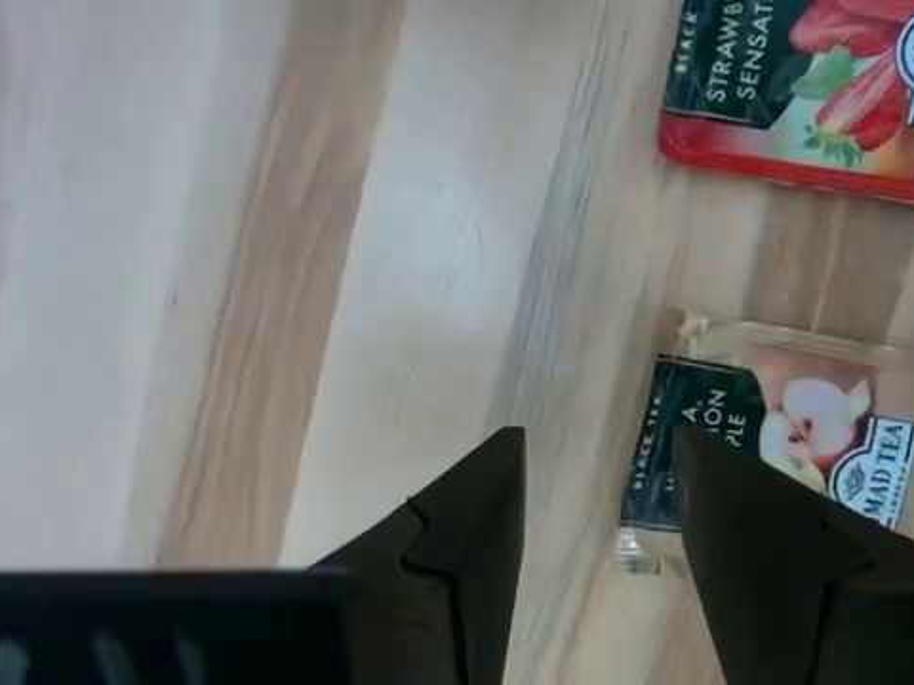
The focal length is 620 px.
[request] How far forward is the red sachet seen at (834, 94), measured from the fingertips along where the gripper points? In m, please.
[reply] Roughly 0.052 m ahead of the tips.
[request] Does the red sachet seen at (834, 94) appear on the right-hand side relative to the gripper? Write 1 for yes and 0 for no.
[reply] 1
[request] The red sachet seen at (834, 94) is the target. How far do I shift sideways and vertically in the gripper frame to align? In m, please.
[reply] Move 0.054 m to the right and 0.063 m up.
